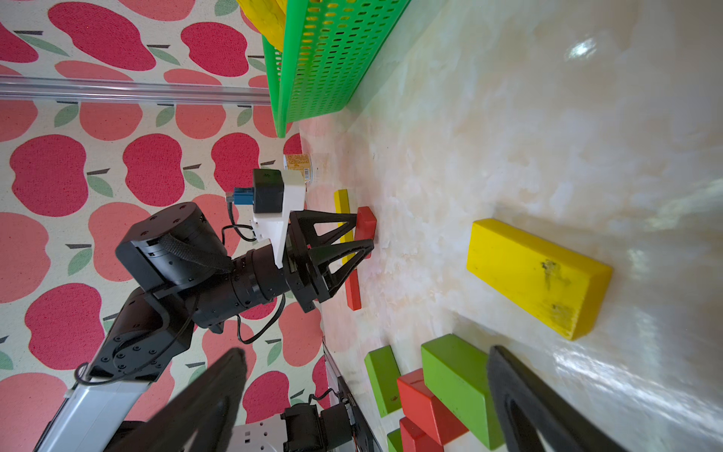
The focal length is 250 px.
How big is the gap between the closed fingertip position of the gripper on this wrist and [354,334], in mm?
391

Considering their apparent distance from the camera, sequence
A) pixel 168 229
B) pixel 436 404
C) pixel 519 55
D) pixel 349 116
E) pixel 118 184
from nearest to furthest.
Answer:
pixel 519 55 → pixel 436 404 → pixel 168 229 → pixel 349 116 → pixel 118 184

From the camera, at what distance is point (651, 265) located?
0.300 ft

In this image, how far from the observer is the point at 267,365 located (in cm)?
76.6

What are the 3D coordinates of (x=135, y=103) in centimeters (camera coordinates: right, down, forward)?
(-63.7, -29.8, 70.4)

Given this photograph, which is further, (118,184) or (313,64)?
(118,184)

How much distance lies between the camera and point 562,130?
0.11 metres

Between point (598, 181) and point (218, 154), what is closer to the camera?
point (598, 181)

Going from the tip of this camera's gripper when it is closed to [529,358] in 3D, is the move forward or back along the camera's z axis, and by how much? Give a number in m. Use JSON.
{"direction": "forward", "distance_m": 0.045}

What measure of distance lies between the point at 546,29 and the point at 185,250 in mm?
288

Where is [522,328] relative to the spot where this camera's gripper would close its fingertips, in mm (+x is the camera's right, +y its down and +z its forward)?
(89, 7, 47)

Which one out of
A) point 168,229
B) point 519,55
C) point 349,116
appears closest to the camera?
point 519,55

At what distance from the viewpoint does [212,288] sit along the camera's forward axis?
0.26m

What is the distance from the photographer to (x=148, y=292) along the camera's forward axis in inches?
9.07

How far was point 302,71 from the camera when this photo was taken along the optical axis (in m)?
0.23

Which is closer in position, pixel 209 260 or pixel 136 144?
pixel 209 260

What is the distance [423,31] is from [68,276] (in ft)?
3.06

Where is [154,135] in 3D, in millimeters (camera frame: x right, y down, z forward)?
(-594, -220, 717)

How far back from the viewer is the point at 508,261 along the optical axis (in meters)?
0.13

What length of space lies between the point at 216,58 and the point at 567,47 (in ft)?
2.51

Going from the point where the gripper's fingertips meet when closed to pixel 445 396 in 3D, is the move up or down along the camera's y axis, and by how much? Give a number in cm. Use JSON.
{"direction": "down", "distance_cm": 6.0}

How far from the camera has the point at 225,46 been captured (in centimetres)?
60.2

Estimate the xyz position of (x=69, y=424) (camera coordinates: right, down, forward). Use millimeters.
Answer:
(-285, 187, 246)

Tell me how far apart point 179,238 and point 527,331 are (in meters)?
0.27

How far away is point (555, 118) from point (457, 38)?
0.279 feet

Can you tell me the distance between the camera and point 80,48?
0.54 meters
